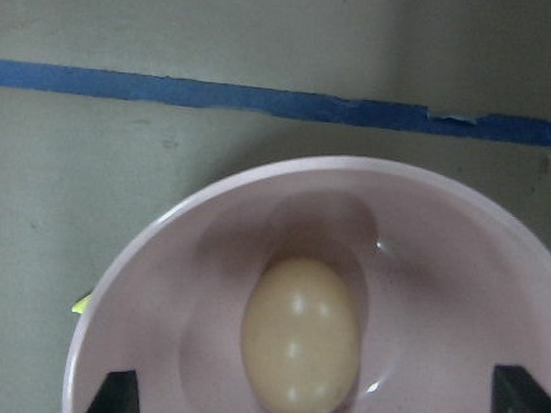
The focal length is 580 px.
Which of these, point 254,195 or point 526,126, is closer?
point 254,195

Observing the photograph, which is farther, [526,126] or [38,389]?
[38,389]

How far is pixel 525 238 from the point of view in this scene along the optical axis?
0.15 metres

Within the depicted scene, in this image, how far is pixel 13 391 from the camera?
0.783 feet

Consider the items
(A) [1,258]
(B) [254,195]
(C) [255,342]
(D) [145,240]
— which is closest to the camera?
(D) [145,240]

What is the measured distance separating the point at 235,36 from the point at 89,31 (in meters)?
0.05

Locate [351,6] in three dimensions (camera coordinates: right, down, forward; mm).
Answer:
(27, -72, 205)

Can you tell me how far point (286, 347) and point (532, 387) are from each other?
0.270ft

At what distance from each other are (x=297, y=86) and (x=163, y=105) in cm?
5.0

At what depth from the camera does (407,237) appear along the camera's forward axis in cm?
19.7

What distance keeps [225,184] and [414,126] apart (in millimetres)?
96

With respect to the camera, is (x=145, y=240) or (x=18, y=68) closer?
(x=145, y=240)

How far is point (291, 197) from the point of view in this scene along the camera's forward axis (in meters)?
0.19

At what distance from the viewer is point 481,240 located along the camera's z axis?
16.8cm

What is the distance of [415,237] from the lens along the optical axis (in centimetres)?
19.5

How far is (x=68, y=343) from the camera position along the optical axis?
0.23 m

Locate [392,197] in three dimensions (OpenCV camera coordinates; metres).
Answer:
(0.035, -0.003, 0.174)

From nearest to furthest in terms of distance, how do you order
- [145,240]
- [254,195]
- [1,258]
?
[145,240] < [254,195] < [1,258]

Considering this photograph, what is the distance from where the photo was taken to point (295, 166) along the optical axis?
5.78 inches

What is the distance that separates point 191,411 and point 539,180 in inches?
6.12

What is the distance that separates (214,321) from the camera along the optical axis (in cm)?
21.7

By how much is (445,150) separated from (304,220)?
61 millimetres

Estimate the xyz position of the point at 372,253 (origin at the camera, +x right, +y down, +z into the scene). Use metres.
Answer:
(0.035, 0.017, 0.209)
